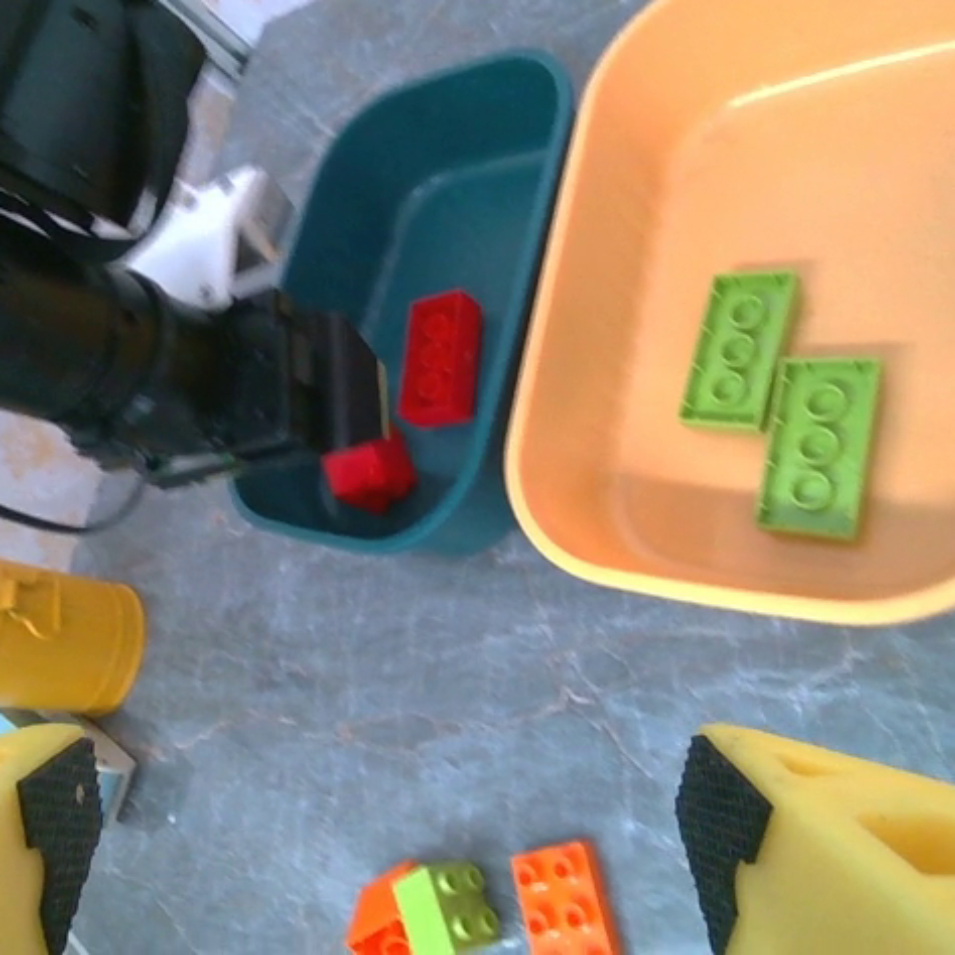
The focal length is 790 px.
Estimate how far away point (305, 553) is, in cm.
44.8
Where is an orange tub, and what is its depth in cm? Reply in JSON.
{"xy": [827, 133], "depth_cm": 31.6}
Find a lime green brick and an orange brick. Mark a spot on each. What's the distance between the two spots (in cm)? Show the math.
Lime green brick: at (446, 913), depth ≈ 29.5 cm
Orange brick: at (567, 913), depth ≈ 28.3 cm
Difference across the image ≈ 4.3 cm
Depth difference = 29.5 - 28.3 = 1.2 cm
Straight-line distance = sqrt(difference across the image^2 + depth difference^2) = sqrt(4.3^2 + 1.2^2) = 4.5 cm
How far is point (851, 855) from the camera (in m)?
0.062
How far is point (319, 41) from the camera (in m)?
0.618
